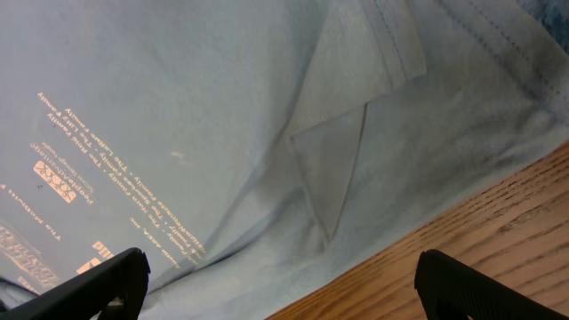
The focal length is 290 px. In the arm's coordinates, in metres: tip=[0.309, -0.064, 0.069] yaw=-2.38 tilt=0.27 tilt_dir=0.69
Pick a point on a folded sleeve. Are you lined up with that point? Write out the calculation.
Folded sleeve: at (342, 169)
Spot straight below the gripper: (319, 169)
Error right in the picture ≈ 0.013 m
Error up in the picture ≈ 0.002 m
Picture right, in the arm's axes = (cos(yaw), sin(yaw)) = (cos(-2.38), sin(-2.38)) = (-0.724, -0.690)
Picture up, in the arm's axes = (-sin(yaw), cos(yaw)) = (0.690, -0.724)
Move = error right * picture right + error up * picture up = 0.013 * (-0.724, -0.690) + 0.002 * (0.690, -0.724) = (-0.008, -0.010) m
Goal = tip + move = (0.309, -0.064) + (-0.008, -0.010) = (0.301, -0.074) m
Distance to move = sqrt((-0.008)^2 + (-0.010)^2) = 0.013 m
Lined up (within 0.02 m)? 0.013 < 0.02, so yes
